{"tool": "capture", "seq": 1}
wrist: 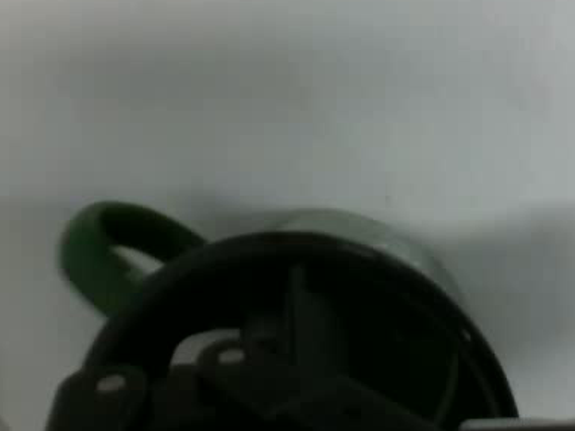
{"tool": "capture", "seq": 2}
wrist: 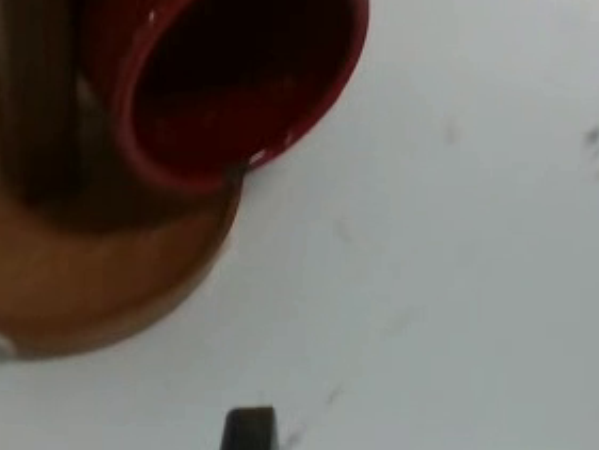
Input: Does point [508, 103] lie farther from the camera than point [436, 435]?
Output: yes
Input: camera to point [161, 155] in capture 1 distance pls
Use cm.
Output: 25.8 cm
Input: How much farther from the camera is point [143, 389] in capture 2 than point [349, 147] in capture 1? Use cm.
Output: 20.3 cm
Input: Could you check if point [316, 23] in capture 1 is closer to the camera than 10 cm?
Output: no
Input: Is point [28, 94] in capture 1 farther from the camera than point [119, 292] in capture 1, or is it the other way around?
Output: point [28, 94] in capture 1
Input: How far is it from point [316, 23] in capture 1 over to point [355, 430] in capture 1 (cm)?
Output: 15.6 cm
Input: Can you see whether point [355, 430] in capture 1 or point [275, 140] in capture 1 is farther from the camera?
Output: point [275, 140] in capture 1
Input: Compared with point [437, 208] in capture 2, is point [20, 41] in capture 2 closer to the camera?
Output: yes
